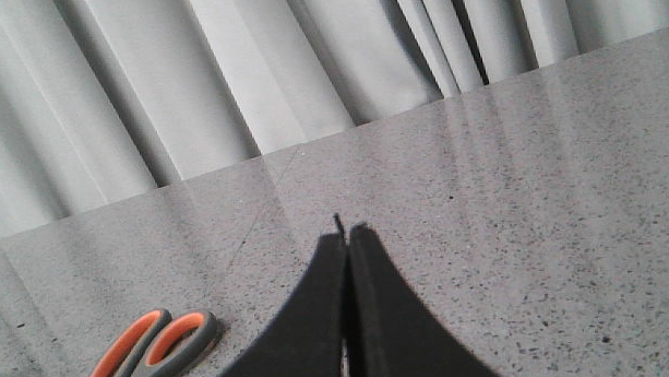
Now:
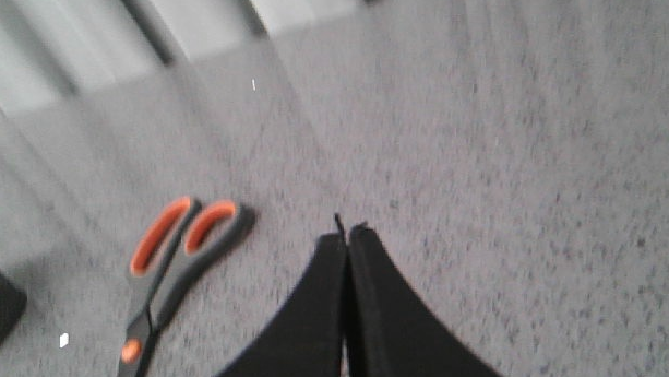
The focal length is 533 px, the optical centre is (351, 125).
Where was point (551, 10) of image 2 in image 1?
[524, 127]
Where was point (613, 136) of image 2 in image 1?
[580, 237]
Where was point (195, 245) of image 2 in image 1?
[159, 356]
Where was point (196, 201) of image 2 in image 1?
[166, 315]
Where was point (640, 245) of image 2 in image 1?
[606, 341]
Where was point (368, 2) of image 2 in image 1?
[356, 125]
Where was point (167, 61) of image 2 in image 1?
[162, 185]
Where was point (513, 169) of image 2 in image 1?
[483, 273]
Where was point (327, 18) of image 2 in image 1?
[317, 139]
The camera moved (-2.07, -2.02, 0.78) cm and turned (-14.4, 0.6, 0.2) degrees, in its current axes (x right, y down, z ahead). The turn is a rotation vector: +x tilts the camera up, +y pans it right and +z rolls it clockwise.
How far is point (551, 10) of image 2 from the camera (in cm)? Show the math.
In image 1: (524, 127)
Lens distortion: small
Corrected for the turn = (524, 127) rotated by (14.4, -0.6, -0.2) degrees = (523, -10)
Shift in x = 523 - 551 = -28 px
Pixels from centre = 523 - 351 = 172 px
Depth = (focal length * move right - pixels from centre * move ahead) / shift = (533 * (-2.07) - 172 * 0.78) / (-28) = (-1103.31 - 134.16) / (-28) = -1237.47 / (-28) = 44.2 cm
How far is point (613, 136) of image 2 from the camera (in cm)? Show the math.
In image 1: (580, 237)
Lens distortion: small
Corrected for the turn = (580, 237) rotated by (14.4, -0.6, -0.2) degrees = (569, 100)
Shift in x = 569 - 613 = -44 px
Pixels from centre = 569 - 351 = 218 px
Depth = (focal length * move right - pixels from centre * move ahead) / shift = (533 * (-2.07) - 218 * 0.78) / (-44) = (-1103.31 - 170.04) / (-44) = -1273.35 / (-44) = 28.9 cm
